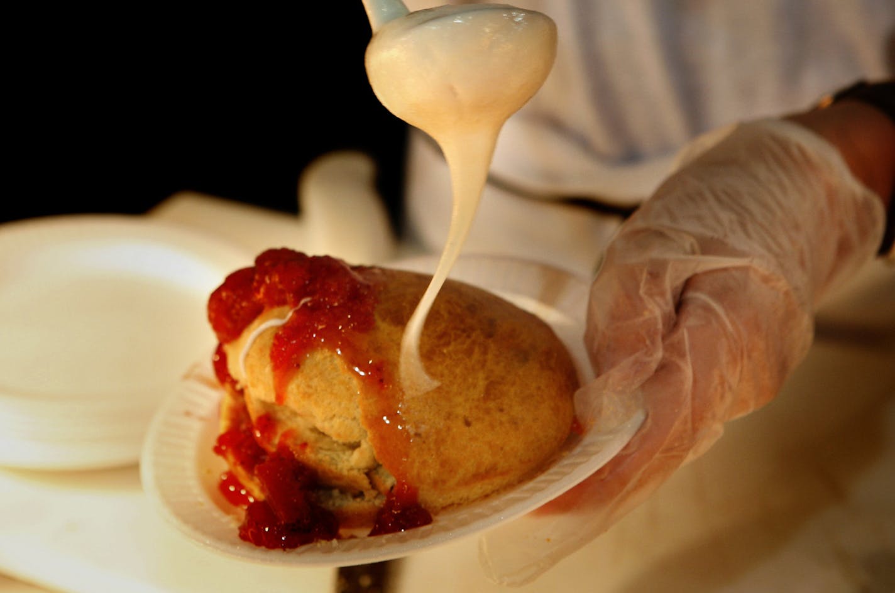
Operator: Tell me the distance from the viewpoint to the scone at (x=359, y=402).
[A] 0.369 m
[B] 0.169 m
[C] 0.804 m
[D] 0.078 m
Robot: A
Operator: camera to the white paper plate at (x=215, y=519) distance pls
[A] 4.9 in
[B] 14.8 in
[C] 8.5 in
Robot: B
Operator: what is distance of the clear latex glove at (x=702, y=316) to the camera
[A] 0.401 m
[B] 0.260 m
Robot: A
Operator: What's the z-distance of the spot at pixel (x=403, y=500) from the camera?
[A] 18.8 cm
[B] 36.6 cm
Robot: B
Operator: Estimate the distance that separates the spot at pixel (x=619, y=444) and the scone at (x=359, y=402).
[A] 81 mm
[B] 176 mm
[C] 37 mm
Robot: A
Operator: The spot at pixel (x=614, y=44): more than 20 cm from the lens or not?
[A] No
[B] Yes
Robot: B
